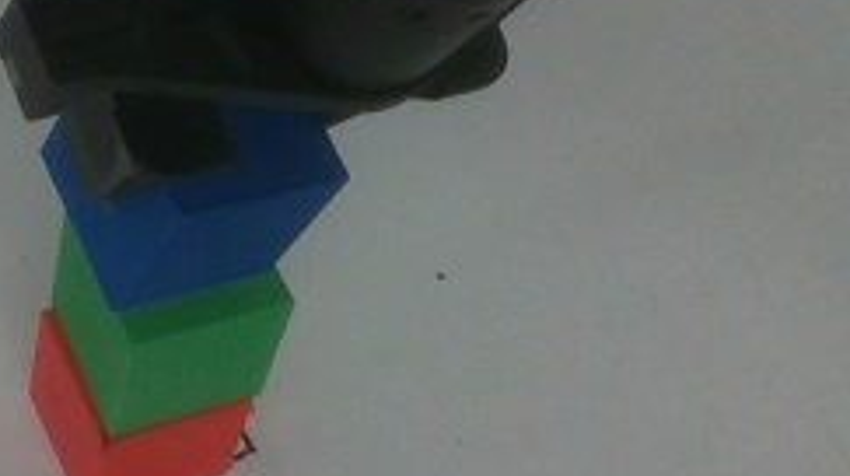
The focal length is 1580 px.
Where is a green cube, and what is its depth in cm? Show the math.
Position in the image: (176, 358)
Edges: (61, 324), (269, 370)
Size in the image = sqrt((269 - 61)**2 + (370 - 324)**2) = 213 px
Real size ~ 6.0 cm
Distance from the camera = focal length * real size / size in the image = 1580 * 6.0 / 213 = 44.5 cm
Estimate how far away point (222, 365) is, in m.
0.438
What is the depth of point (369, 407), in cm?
52.6
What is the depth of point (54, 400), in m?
0.478
